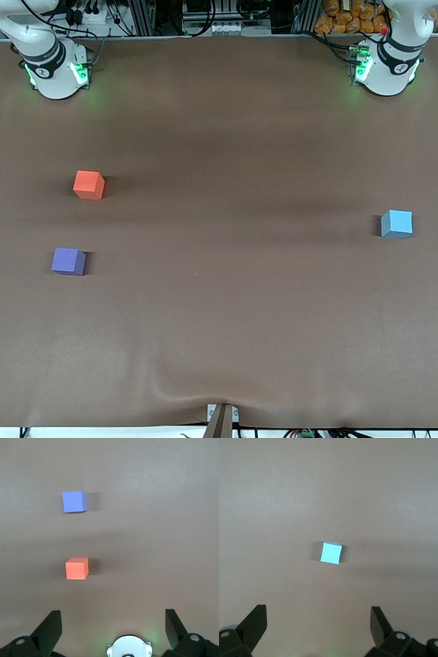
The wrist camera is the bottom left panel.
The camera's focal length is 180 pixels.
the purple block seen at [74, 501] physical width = 7.6 centimeters
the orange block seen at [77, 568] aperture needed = 7.8 centimeters
